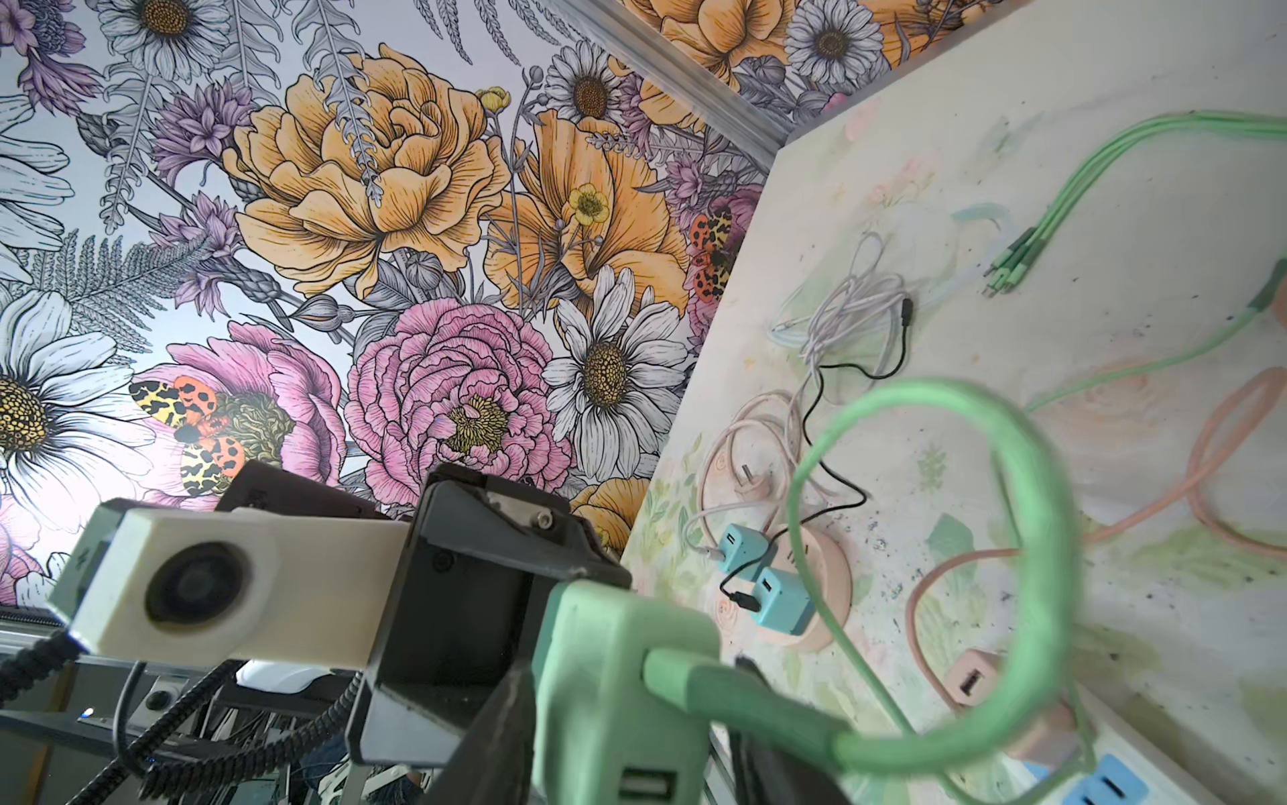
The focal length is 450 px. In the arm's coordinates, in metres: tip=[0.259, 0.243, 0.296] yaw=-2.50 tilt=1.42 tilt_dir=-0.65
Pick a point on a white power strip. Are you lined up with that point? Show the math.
White power strip: at (1137, 775)
Where the gripper would land, going straight down: (625, 684)
Gap right in the image: about -0.009 m (measured parallel to the ground, though from here the point appears right of the landing spot)
Gap up in the image: about 0.004 m
Image right, in the arm's axes = (cos(yaw), sin(yaw)) = (cos(-2.50), sin(-2.50)) = (-0.801, -0.598)
Image up, in the arm's axes = (-sin(yaw), cos(yaw)) = (0.598, -0.801)
Move = gap right * image right + gap up * image up = -0.009 * (-0.801, -0.598) + 0.004 * (0.598, -0.801) = (0.010, 0.002) m
Target = tip + move = (0.259, 0.243) + (0.010, 0.002) = (0.269, 0.245) m
Distance to move = sqrt(0.010^2 + 0.002^2) = 0.010 m
Lined up (within 0.02 m)? 0.010 < 0.02, so yes
